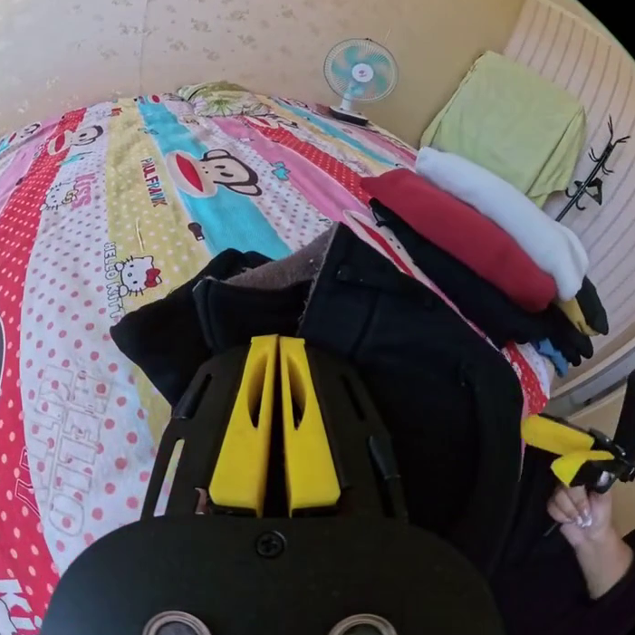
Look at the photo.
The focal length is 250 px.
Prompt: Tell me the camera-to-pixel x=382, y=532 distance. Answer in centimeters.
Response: 4.5

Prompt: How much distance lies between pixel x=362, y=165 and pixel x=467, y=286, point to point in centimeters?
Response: 46.7

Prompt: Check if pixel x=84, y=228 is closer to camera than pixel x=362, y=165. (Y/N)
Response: Y

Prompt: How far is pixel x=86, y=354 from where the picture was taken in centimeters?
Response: 15.3

